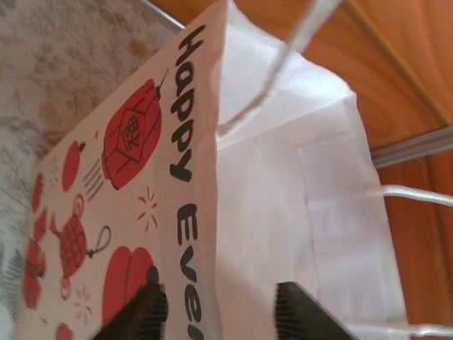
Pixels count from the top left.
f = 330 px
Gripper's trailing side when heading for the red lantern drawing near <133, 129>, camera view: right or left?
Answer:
right
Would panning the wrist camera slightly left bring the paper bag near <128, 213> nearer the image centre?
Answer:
yes
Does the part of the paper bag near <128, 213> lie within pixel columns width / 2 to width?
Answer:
no
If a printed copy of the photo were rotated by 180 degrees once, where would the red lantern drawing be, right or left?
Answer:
right
